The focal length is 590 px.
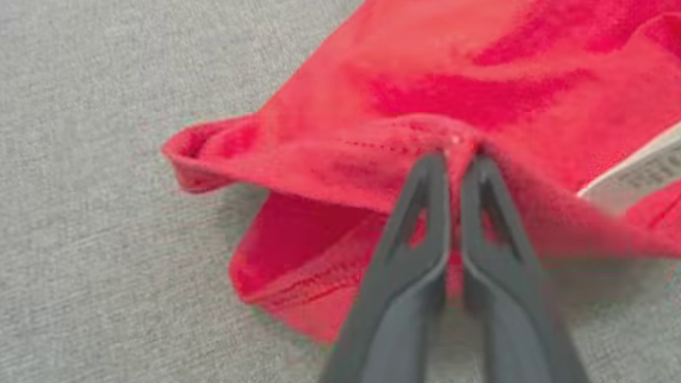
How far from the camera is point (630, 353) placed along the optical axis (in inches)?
7.16

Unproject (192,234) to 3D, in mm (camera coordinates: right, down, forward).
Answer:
(-52, 15, 222)

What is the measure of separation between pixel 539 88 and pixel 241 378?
13.7cm

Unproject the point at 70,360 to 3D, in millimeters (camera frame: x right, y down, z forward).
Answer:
(-86, 54, 206)

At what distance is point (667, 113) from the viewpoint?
7.62 inches

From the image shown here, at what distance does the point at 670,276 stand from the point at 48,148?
246mm

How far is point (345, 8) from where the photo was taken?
27.8 centimetres

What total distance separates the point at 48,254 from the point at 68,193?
0.084 ft

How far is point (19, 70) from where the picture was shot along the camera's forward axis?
11.26 inches

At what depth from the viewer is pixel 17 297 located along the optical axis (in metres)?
0.220

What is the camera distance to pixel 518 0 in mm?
204

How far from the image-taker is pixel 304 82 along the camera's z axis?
21.6 centimetres

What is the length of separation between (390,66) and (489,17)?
1.62 inches

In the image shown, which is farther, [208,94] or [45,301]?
[208,94]

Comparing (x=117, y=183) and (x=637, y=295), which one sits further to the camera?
(x=117, y=183)

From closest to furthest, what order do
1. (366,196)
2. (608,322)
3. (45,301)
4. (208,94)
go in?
(366,196), (608,322), (45,301), (208,94)

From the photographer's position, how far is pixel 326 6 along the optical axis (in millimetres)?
281

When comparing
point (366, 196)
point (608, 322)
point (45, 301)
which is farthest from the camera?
point (45, 301)

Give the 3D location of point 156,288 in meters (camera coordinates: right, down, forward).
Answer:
(-0.062, 0.032, 0.214)

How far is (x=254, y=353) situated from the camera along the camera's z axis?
0.650ft

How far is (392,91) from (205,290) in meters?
0.094

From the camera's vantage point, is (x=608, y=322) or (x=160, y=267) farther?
(x=160, y=267)

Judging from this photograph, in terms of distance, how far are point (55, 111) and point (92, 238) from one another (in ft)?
0.234
